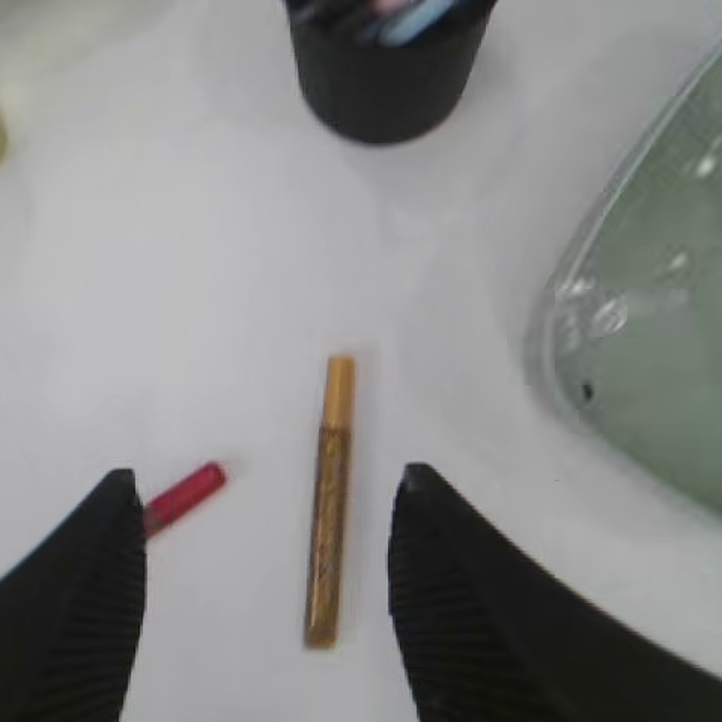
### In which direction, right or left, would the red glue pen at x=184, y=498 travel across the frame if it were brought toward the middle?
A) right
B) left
A

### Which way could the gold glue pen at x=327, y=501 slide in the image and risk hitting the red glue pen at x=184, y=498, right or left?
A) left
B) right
A

